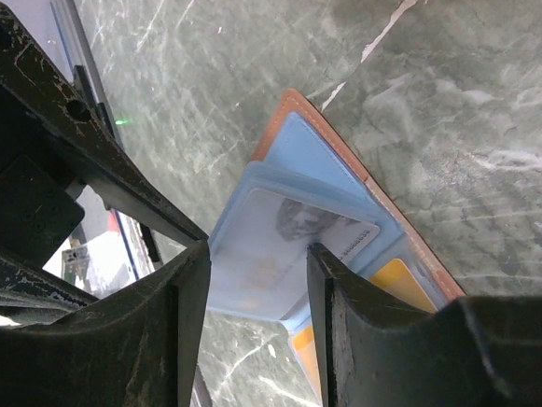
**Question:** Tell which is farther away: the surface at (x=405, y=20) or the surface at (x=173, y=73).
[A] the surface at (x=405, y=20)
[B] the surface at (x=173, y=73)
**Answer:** B

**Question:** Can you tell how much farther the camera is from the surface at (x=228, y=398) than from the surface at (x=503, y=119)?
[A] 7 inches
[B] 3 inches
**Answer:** A

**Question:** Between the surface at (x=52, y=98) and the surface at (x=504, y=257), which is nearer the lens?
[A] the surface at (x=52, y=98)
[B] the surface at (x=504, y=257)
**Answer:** B

